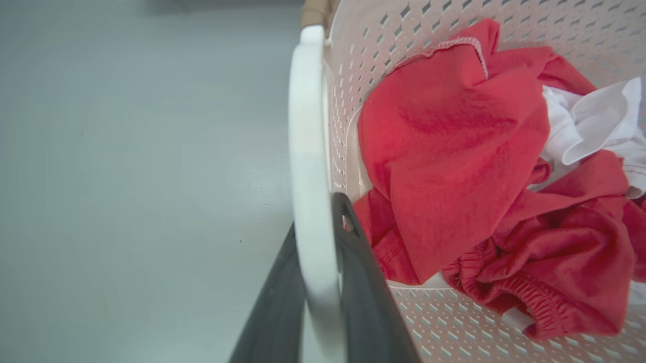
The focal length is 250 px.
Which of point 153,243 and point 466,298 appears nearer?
point 466,298

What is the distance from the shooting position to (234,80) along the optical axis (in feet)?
0.750

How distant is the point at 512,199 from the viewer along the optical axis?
0.448ft

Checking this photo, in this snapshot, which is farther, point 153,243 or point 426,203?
point 153,243

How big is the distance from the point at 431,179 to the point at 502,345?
0.118m

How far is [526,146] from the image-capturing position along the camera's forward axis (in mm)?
134

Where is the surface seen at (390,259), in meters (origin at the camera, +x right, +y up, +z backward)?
(0.046, -0.047, -0.169)

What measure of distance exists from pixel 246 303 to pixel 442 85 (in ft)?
0.770

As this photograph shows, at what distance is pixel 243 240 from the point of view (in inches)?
8.99

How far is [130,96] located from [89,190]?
97 mm

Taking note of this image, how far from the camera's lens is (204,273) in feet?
0.744

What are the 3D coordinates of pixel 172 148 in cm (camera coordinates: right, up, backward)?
(-14.0, 3.9, -22.6)

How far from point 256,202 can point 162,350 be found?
167 mm

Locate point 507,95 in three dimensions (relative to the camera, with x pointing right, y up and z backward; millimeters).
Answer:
(95, 49, -123)

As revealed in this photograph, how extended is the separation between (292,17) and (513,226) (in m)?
0.248

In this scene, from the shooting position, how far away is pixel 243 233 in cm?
22.8

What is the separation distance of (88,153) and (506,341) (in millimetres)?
367

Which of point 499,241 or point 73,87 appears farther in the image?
point 73,87

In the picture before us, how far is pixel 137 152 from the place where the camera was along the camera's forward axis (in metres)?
0.224

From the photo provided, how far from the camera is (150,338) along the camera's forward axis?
0.736 feet

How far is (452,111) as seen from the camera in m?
0.138
